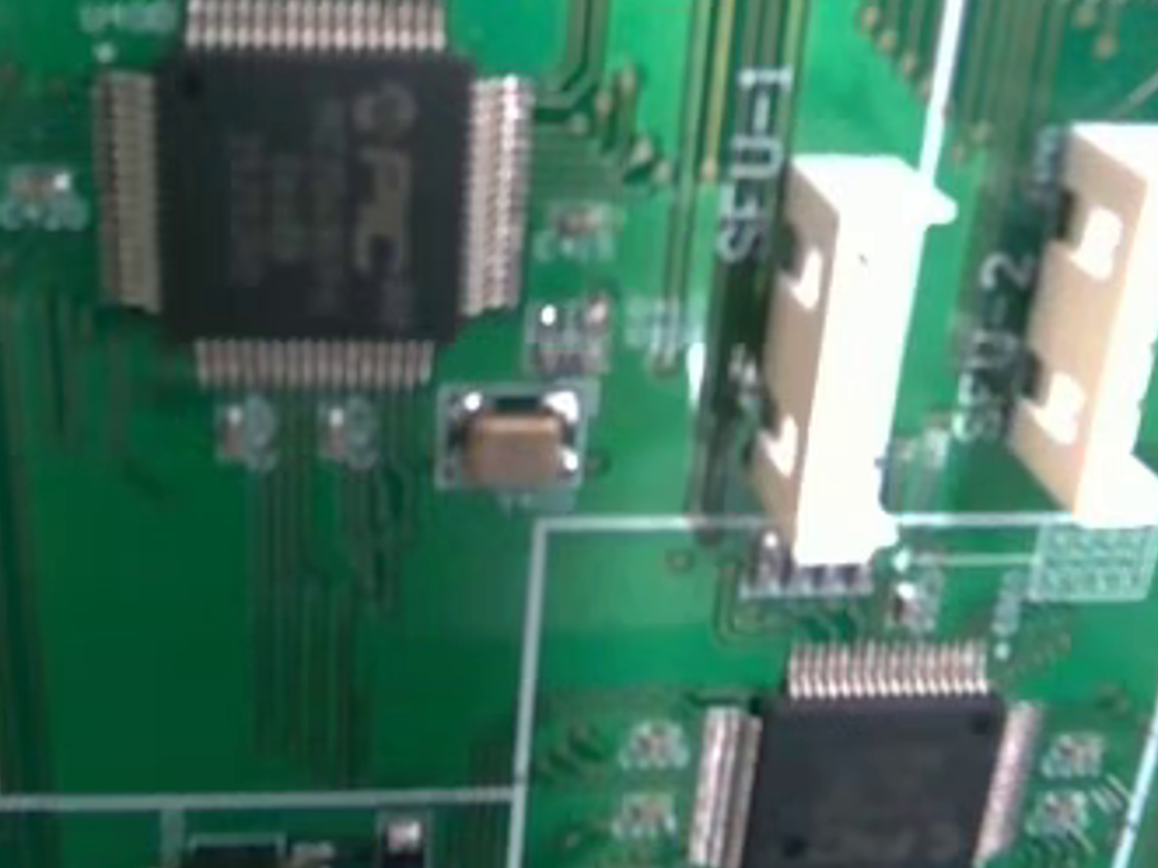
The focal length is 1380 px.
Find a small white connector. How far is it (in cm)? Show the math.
Position in the image: (841, 313)
Endpoints: (823, 564), (875, 158)
Apparent size = sqrt((875 - 823)^2 + (564 - 158)^2) = 409 px
Actual size ≈ 1.4 cm
Distance from the camera = focal length * actual size / apparent size = 1380 * 1.4 / 409 = 4.7 cm
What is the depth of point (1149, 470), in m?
0.050
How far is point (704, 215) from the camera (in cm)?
4.5
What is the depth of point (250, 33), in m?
0.042
